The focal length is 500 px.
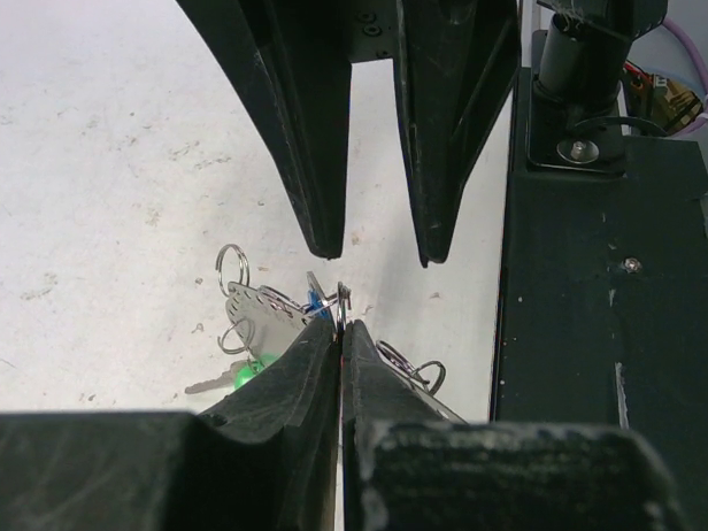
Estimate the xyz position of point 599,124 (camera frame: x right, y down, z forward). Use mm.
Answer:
(180, -103, 363)

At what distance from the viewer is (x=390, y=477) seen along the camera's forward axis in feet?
0.100

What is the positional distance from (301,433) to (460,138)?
0.108 meters

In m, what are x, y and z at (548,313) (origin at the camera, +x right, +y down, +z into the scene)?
(0.117, 0.029, 0.296)

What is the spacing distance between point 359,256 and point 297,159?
183 mm

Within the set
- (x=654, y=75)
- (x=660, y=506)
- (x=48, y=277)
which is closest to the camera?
(x=660, y=506)

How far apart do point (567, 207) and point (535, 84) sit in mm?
129

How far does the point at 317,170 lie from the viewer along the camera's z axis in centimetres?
16.0

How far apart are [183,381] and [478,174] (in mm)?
252

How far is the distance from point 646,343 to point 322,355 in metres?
0.243

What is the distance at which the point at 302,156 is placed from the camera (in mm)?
156

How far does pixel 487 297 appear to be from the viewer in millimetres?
307

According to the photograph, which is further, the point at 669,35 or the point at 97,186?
the point at 669,35

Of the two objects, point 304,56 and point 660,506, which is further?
point 304,56

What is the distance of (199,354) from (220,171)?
0.538ft

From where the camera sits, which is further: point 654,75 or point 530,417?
point 654,75

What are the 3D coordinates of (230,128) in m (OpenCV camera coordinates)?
(-0.107, -0.119, 0.434)

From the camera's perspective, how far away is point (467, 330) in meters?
0.294

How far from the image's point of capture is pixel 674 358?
0.272 meters

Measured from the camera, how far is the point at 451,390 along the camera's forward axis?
10.74 inches

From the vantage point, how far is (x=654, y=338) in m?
0.280

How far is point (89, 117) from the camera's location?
0.462m

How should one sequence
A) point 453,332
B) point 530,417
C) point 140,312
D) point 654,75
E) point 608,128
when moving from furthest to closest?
point 654,75 → point 608,128 → point 140,312 → point 453,332 → point 530,417
